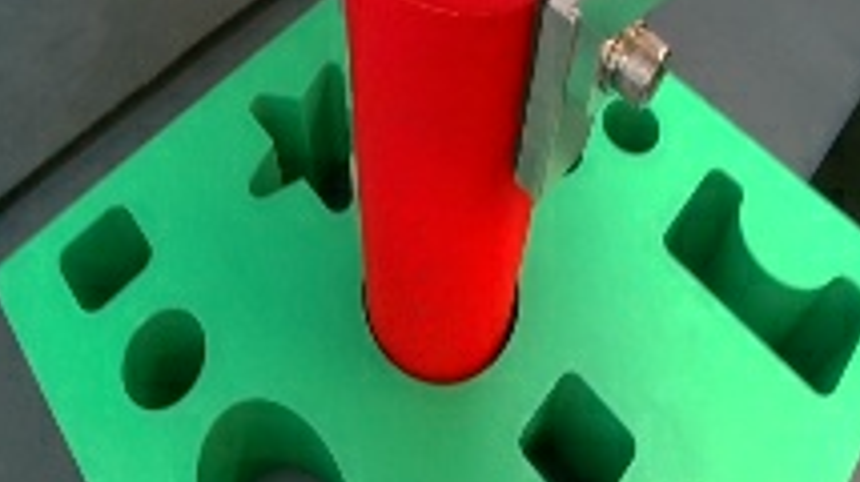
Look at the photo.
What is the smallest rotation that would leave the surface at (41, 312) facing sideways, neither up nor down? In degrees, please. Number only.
88
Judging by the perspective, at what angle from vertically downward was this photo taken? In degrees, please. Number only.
31
